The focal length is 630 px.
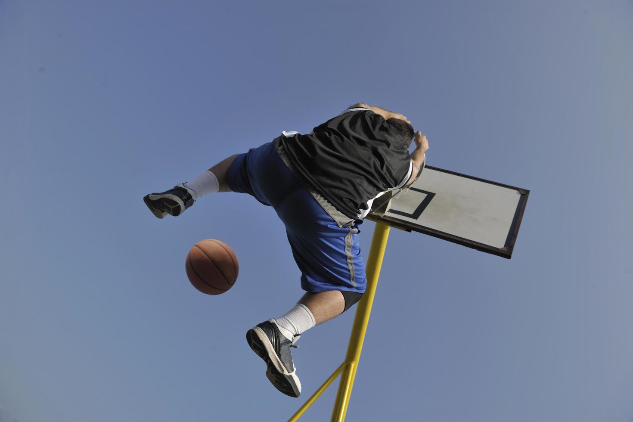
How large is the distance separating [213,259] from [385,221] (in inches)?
51.8

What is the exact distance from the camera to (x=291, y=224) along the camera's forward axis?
3.63 meters

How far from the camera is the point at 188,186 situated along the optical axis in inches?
164

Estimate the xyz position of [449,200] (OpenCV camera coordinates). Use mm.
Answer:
(1116, -92, 5316)

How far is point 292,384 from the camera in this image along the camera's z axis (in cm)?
336

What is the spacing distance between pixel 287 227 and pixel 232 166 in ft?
2.35

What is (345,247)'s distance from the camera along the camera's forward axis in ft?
12.1

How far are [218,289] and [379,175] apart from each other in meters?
1.61

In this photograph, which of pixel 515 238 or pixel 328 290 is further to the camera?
pixel 515 238

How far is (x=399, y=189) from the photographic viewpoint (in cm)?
416

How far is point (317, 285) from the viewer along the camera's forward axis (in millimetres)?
3639

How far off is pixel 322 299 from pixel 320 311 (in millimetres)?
79

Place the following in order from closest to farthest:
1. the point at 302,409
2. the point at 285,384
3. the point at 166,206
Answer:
the point at 285,384 → the point at 166,206 → the point at 302,409

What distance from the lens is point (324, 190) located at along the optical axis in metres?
3.50

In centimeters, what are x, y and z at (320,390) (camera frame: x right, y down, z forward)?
(3, 151, 534)

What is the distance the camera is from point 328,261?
3.64m

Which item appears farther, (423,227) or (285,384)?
(423,227)

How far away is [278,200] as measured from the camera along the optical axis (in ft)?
12.1

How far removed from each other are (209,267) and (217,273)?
7 cm

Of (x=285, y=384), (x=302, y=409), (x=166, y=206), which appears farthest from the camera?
(x=302, y=409)

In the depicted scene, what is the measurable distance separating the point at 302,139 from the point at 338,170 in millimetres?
320

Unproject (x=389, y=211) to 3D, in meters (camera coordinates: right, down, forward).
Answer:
(0.57, 0.01, 4.95)
